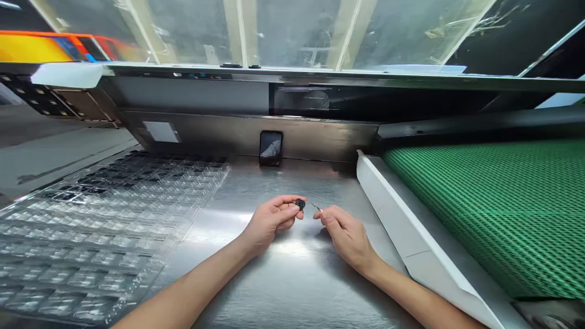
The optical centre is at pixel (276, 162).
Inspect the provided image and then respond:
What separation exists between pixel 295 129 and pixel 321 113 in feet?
2.138

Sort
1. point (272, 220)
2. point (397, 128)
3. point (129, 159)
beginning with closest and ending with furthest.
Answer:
point (272, 220), point (397, 128), point (129, 159)

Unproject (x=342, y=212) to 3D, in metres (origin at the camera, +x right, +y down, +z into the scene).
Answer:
(0.122, 0.124, 0.267)

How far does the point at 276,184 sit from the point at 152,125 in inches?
20.69

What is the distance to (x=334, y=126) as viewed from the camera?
45.0 cm

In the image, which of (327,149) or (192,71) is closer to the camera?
(192,71)

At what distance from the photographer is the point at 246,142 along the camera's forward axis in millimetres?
536

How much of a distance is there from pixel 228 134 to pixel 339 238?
0.506 m

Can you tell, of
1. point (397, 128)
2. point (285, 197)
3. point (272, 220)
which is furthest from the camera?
point (397, 128)

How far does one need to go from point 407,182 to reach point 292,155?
35.8cm

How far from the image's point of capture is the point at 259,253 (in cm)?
25.5

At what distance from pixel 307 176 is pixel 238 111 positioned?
1.215 ft

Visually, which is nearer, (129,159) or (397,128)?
(397,128)

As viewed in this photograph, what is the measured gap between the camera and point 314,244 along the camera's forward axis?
0.374 metres

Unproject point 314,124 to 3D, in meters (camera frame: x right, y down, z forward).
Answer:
(0.118, -0.155, 0.448)

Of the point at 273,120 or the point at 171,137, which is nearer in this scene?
the point at 273,120

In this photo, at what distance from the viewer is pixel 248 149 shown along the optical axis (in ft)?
1.800

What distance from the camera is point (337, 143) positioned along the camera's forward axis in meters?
0.509

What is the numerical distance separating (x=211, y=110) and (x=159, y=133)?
246 mm

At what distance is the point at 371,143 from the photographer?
0.507 m

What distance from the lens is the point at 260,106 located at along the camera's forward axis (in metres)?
0.464

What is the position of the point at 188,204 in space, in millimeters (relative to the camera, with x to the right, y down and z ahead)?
(-236, 148, 384)

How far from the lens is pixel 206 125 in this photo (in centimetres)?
51.5
